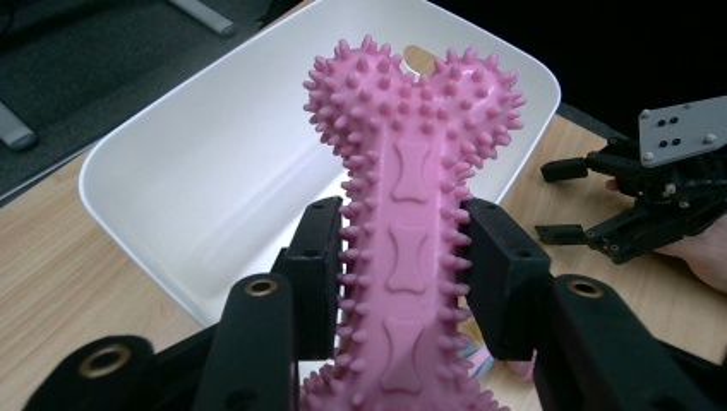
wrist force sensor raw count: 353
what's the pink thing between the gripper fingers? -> It's a bone-shaped rubbery toy covered in little spikes.
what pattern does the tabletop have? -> light wood grain
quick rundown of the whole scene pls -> A black gripper is holding a pink item up in front of an open white bin on a table. Another black gripper with a grey plate is off to the right, with part of a person's hand near it. Dark floor and some grey furniture legs show at the upper left.
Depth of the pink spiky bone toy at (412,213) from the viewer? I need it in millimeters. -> 87
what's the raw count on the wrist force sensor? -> The wrist force sensor raw count is 353.
